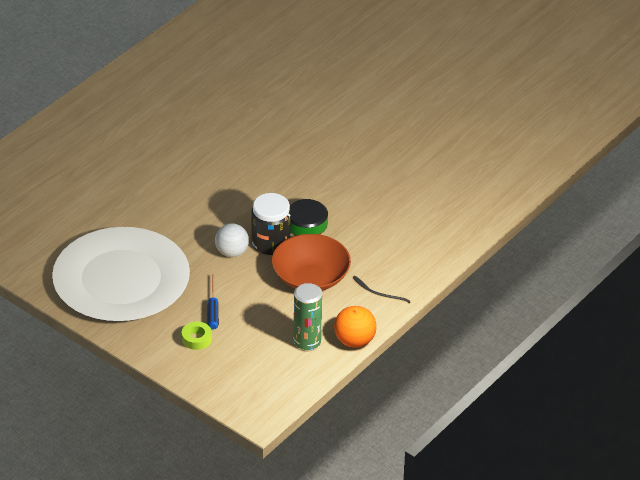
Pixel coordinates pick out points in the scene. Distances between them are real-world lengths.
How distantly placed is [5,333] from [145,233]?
1109 mm

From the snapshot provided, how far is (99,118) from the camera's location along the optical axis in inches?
205.61

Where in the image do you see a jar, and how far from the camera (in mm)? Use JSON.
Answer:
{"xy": [270, 222], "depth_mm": 4860}

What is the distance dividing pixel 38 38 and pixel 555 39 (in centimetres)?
186.1

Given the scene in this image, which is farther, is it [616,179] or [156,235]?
[616,179]

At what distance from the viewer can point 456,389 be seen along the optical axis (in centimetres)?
583.6

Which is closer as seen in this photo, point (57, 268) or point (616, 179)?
point (57, 268)

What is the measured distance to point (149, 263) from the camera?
192.62 inches

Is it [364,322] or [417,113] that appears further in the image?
[417,113]

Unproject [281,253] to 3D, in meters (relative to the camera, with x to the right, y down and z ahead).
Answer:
(-0.076, 0.027, 4.878)

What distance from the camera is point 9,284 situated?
484.8cm

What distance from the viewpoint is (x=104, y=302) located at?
4.81 m

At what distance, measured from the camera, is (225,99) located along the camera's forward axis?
207.69 inches

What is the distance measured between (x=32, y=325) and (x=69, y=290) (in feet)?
3.84

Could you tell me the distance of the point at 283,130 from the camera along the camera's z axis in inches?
204.87

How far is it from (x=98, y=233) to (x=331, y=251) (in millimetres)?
467

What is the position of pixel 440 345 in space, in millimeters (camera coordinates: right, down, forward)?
(288, 252, 5943)

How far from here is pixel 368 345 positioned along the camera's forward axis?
474.1 cm
